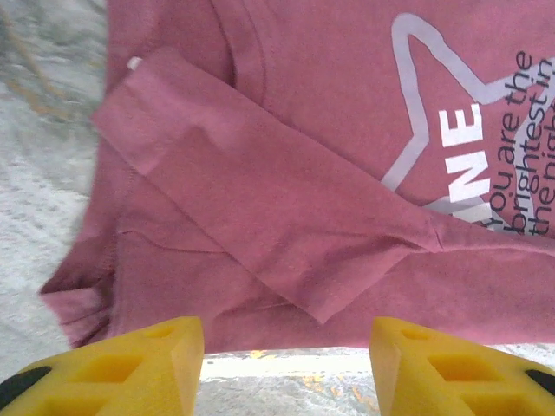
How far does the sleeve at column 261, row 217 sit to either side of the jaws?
14 mm to the left
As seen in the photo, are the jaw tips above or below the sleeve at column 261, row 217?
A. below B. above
A. below
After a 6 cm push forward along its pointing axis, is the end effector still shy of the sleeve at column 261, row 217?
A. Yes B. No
A. Yes
